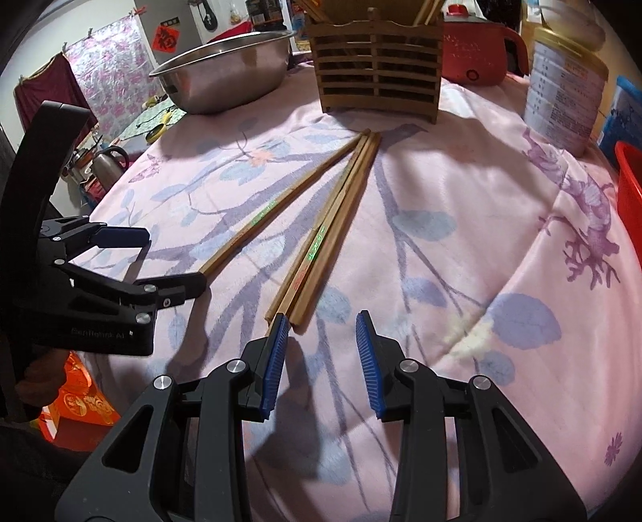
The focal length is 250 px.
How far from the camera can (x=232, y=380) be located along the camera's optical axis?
71 mm

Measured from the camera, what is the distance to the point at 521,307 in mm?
113

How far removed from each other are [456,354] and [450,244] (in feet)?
0.23

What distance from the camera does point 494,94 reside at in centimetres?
28.0

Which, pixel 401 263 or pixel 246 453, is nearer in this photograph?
pixel 246 453

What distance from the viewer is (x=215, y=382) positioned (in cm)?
6.9

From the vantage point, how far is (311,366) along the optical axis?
0.12 meters

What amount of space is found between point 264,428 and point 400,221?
15.1 cm

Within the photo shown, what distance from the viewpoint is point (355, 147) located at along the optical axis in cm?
21.8

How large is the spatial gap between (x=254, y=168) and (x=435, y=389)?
0.741 ft

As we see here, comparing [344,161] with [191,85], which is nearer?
[344,161]

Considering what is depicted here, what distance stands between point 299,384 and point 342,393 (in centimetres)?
2.2

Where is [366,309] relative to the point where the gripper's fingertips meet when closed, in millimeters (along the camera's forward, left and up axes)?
(2, -23, 8)

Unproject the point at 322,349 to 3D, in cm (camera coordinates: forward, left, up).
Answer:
(12.3, 0.0, -4.8)

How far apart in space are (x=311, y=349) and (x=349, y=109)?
10.78 inches

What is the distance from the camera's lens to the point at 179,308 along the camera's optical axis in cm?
14.7

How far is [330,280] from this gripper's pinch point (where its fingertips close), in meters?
0.03

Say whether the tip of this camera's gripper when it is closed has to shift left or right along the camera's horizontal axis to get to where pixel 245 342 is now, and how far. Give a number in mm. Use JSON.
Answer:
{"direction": "left", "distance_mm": 44}

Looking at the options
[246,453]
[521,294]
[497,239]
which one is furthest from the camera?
[497,239]

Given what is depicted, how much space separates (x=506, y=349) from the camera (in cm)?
10.2

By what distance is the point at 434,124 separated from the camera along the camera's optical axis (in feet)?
0.76

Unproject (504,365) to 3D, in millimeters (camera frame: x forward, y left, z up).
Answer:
(98, -100, -59)

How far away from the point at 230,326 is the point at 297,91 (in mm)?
365

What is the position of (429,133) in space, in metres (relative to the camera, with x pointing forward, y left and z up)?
(0.221, -0.115, 0.132)

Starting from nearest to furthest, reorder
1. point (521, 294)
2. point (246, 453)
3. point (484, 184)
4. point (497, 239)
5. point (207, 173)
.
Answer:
1. point (246, 453)
2. point (521, 294)
3. point (497, 239)
4. point (484, 184)
5. point (207, 173)

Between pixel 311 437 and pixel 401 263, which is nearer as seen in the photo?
pixel 311 437

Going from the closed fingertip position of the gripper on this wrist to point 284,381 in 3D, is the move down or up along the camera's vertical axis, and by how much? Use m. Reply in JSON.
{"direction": "down", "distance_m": 0.028}
